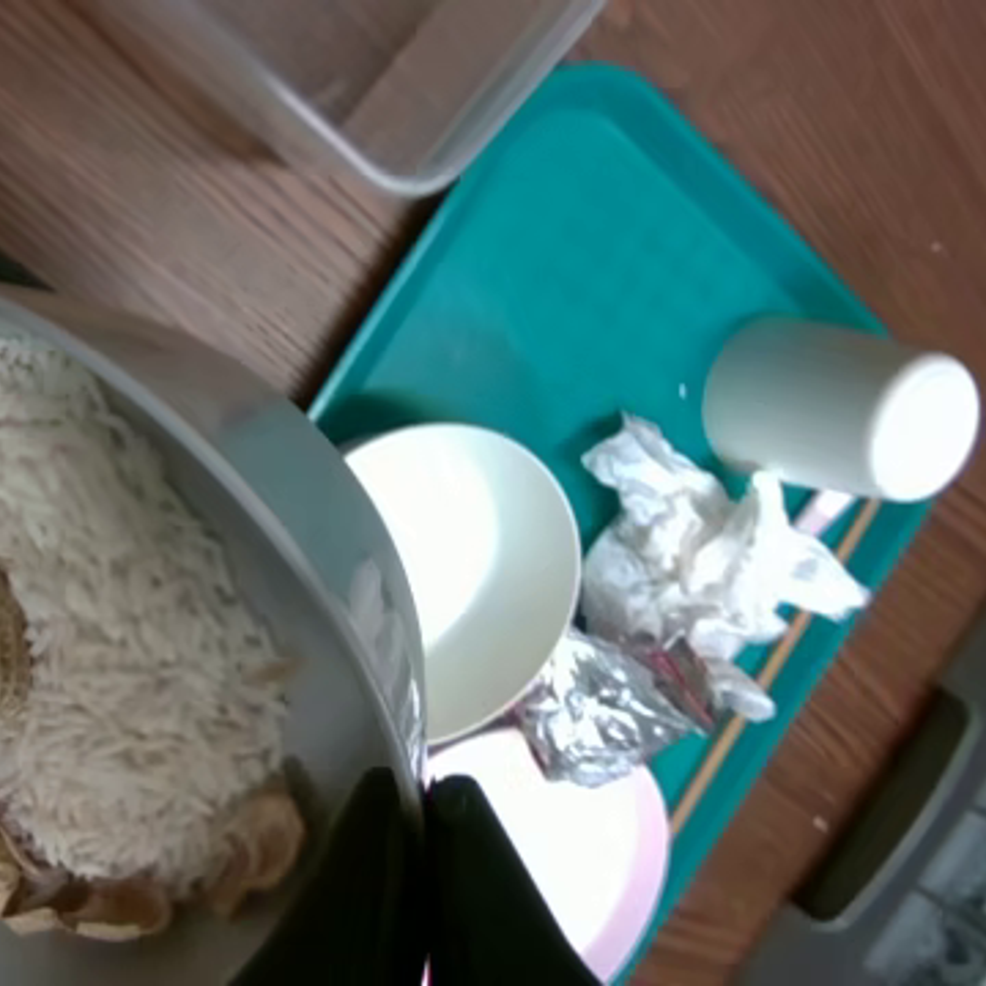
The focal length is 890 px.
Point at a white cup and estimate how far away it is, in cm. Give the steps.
Location: (839, 409)
Edges: (822, 485), (860, 333)
Size in pixels = sqrt((860 - 822)**2 + (485 - 333)**2) = 157 px
True size ~ 6.1 cm
Depth = focal length * true size / size in pixels = 890 * 6.1 / 157 = 34.6 cm
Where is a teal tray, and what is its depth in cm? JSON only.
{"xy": [601, 250], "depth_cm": 35.3}
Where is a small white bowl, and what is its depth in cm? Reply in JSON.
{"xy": [466, 494], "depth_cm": 34.5}
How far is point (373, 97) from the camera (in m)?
0.307
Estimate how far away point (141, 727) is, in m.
0.119
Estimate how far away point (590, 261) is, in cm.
35.3
